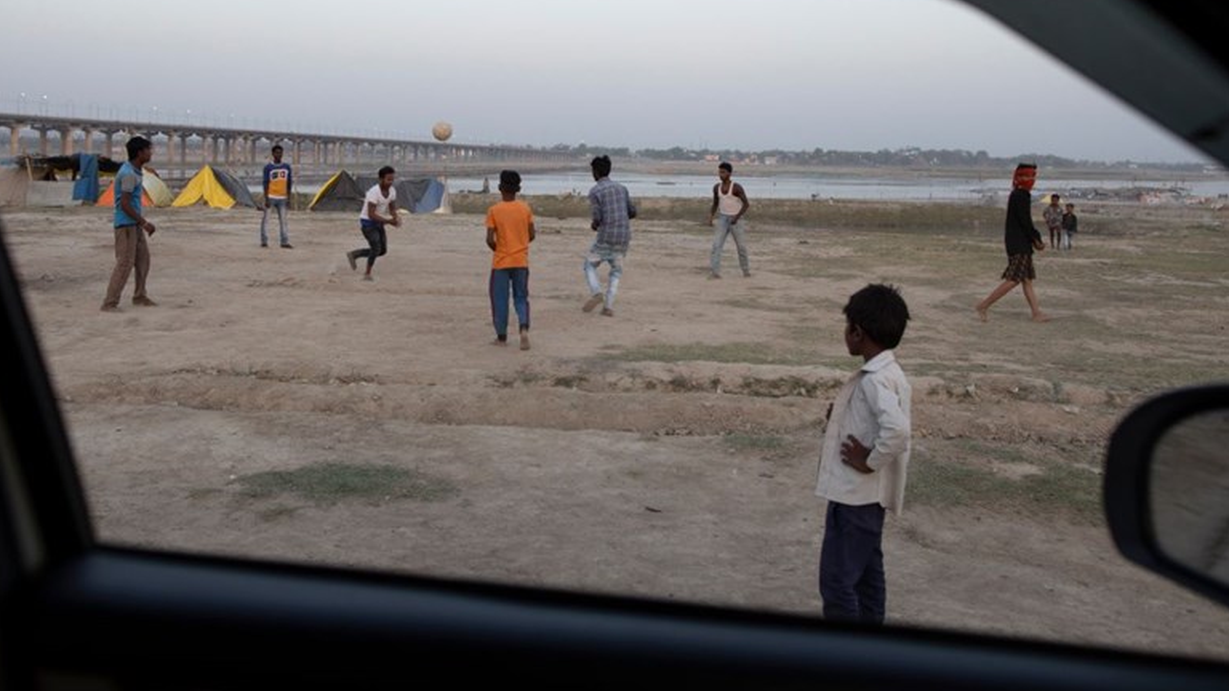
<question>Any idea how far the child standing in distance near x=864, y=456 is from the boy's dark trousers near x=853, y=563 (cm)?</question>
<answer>35.4 cm</answer>
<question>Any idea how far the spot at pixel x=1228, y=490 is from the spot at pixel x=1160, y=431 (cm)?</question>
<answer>16.8 cm</answer>
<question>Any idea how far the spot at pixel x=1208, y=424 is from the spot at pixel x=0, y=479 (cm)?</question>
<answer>210.9 cm</answer>
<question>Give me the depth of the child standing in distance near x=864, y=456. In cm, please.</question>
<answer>387.4 cm</answer>
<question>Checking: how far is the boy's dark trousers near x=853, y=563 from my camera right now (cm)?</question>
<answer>388.6 cm</answer>
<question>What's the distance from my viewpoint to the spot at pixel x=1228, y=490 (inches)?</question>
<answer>80.2 in</answer>
